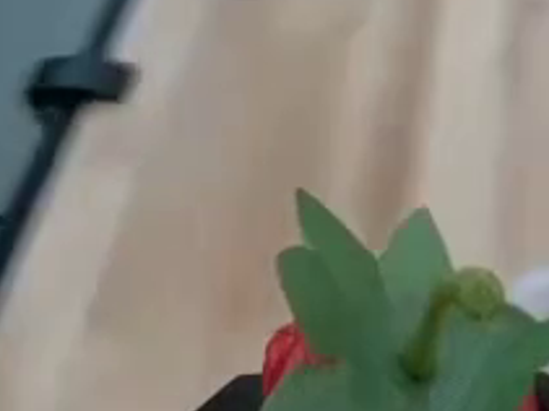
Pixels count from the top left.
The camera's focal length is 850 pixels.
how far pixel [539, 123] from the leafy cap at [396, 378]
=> Taking depth into account, pixel [539, 123] and the leafy cap at [396, 378] are 14.2 in apart.
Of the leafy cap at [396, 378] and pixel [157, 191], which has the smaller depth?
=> Of the two, the leafy cap at [396, 378] and pixel [157, 191], the one nearest the camera is the leafy cap at [396, 378].
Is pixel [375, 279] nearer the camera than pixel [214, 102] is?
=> Yep
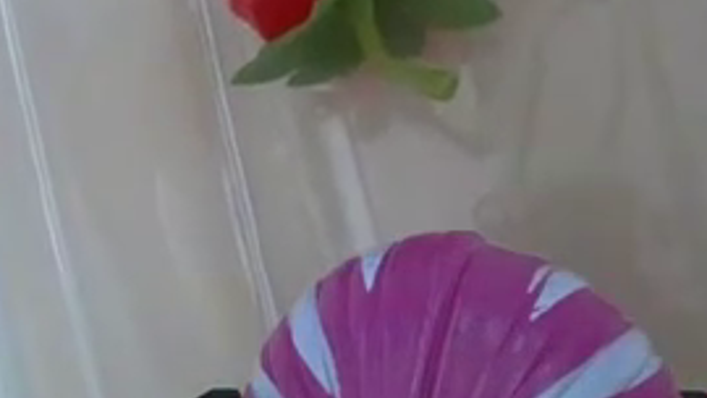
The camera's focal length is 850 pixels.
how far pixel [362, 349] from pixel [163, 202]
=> Taking depth into account, pixel [362, 349] and pixel [163, 202] are 2.8 in apart.
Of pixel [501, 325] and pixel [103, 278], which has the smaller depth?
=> Of the two, pixel [501, 325] and pixel [103, 278], the one nearest the camera is pixel [501, 325].
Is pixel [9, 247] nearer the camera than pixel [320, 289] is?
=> Nope
